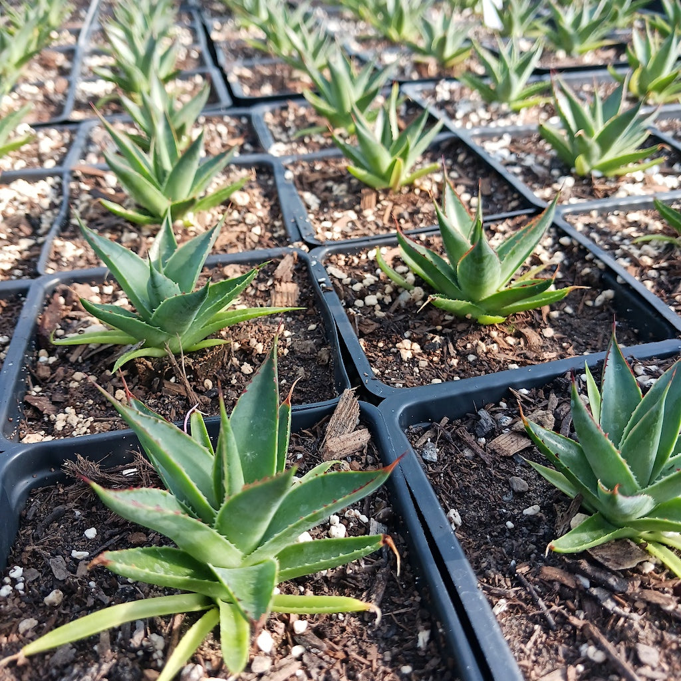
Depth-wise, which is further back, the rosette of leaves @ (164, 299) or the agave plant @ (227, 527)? rosette of leaves
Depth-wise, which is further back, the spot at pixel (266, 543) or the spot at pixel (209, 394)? spot at pixel (209, 394)
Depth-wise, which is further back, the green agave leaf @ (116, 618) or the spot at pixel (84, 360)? spot at pixel (84, 360)
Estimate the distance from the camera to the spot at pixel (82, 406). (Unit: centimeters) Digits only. 26.4
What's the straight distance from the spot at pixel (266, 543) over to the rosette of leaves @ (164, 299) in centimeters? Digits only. 8.2
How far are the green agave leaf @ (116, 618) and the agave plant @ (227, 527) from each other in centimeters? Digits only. 3.2
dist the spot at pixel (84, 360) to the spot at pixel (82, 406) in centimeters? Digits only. 2.2
